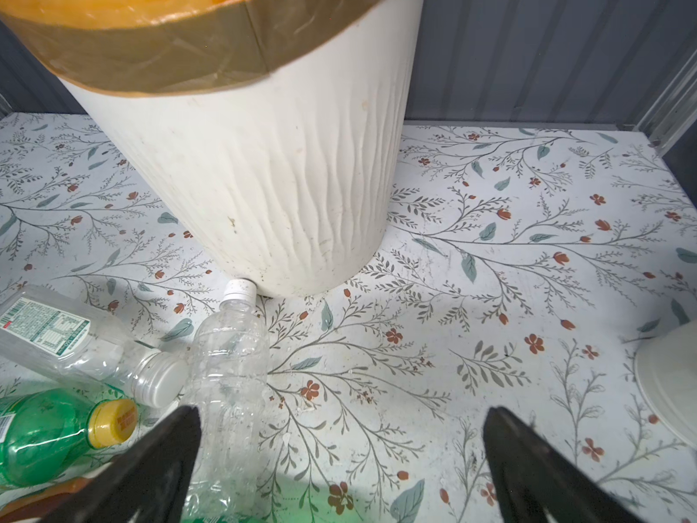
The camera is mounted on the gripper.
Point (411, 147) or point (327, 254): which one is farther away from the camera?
point (411, 147)
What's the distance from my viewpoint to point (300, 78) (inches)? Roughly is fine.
5
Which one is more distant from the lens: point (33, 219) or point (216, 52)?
point (33, 219)
